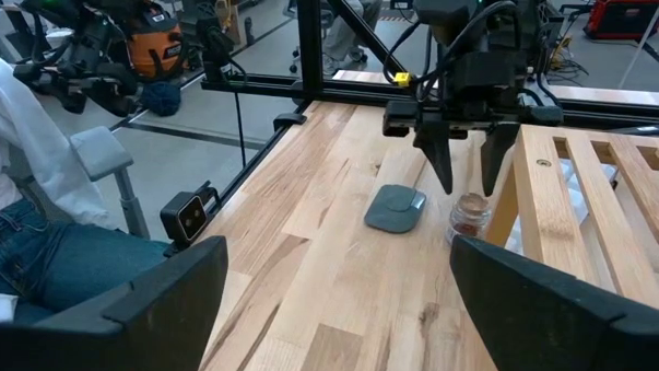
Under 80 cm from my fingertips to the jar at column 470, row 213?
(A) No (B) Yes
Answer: (B)
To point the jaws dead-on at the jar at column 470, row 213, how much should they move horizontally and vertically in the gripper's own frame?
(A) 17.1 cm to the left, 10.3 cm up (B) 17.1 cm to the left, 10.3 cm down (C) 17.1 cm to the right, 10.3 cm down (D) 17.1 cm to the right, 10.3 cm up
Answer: (C)
